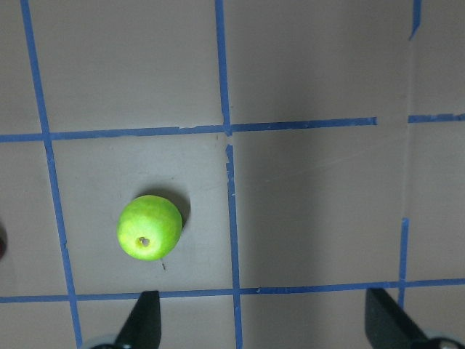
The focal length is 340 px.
I need to move sideways to line up with the green apple at <149, 228>, and the move is 11.5 cm to the left.
Counting only the direction the gripper points, the green apple at <149, 228> is ahead of the jaw tips by 23.6 cm.
